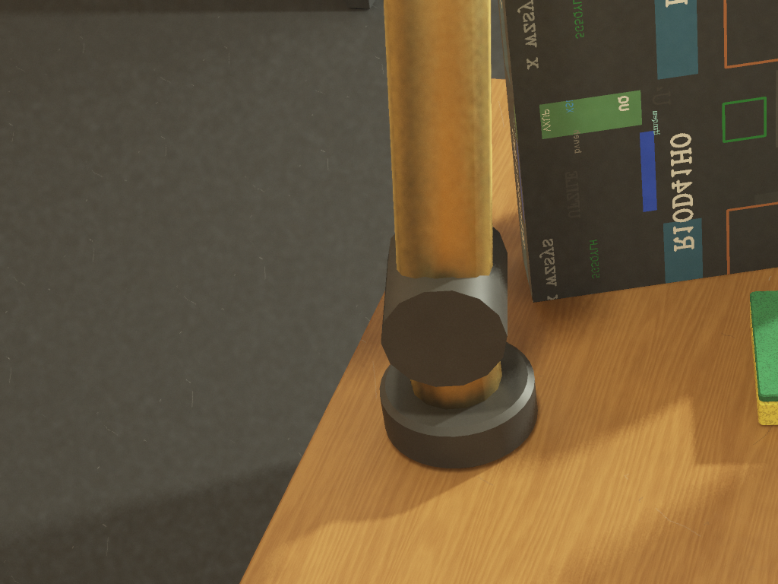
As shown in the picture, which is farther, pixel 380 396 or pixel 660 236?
pixel 660 236

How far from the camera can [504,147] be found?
1.476 m

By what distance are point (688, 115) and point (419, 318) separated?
24.2cm

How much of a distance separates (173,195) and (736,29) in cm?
152.2

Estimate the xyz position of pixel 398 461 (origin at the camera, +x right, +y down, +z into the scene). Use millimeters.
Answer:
(6, 107, 1215)

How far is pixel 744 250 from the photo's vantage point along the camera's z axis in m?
1.309

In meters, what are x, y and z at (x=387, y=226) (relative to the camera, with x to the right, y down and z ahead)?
(-0.002, -0.085, 2.517)

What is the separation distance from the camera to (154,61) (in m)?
2.925

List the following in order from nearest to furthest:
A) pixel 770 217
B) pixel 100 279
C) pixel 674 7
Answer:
pixel 674 7 → pixel 770 217 → pixel 100 279

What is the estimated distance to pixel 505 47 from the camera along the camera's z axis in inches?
48.34

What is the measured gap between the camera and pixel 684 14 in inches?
46.92

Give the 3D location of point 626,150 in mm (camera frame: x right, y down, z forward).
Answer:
(155, -93, 1251)

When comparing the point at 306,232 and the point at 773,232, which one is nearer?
the point at 773,232

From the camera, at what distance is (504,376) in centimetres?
121.3

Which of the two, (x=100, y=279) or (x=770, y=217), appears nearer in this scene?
(x=770, y=217)

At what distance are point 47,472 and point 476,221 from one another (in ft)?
4.000

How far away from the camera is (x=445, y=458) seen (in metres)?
1.194

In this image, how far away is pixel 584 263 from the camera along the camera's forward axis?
130.5 centimetres

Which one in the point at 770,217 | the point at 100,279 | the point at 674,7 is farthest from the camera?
the point at 100,279

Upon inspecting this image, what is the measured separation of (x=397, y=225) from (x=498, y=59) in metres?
1.713

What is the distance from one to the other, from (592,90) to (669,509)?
27.1 centimetres

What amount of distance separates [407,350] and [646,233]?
0.229 metres

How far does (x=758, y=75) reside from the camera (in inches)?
48.18
